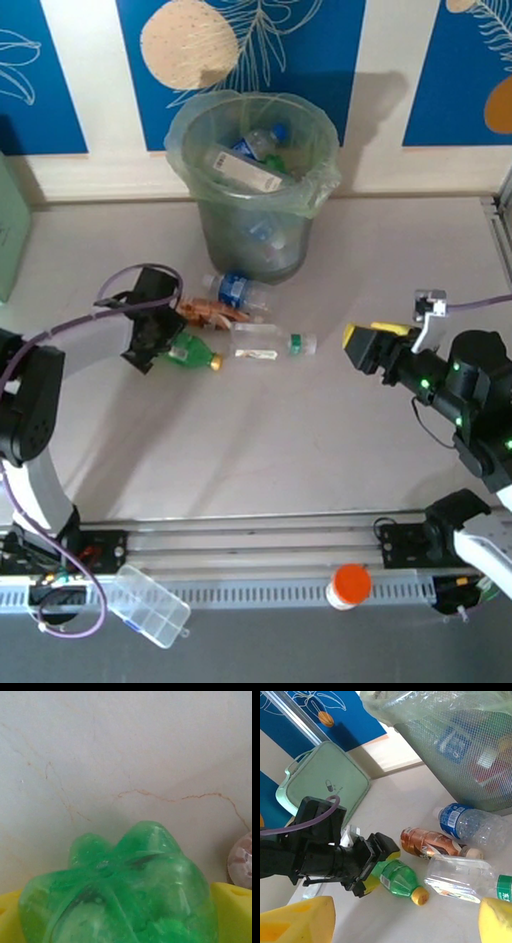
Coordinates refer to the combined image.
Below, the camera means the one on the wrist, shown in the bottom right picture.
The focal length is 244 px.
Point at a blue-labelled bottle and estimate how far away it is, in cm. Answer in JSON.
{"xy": [472, 823], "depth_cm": 41.6}
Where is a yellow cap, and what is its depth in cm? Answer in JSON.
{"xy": [420, 896], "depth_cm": 42.4}
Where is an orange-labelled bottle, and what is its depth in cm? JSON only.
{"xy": [429, 842], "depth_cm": 45.2}
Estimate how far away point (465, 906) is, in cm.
38.7
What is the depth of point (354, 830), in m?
0.515
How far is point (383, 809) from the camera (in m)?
0.744
